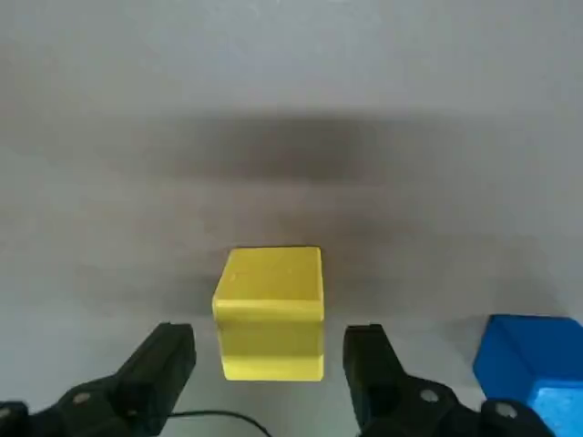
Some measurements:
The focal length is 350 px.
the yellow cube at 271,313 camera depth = 15.2 centimetres
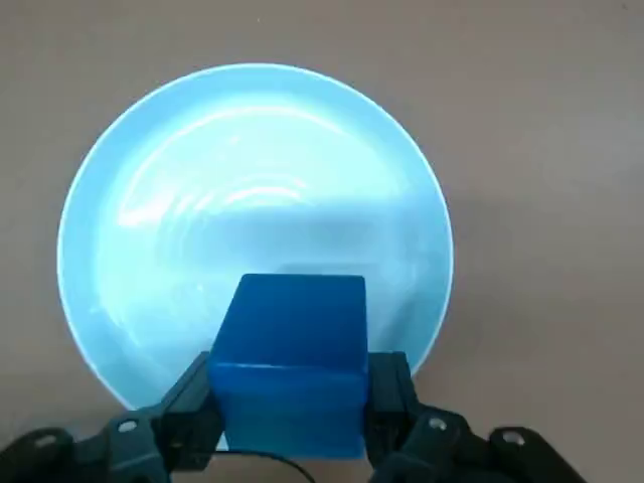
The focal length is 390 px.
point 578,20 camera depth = 21.6 centimetres
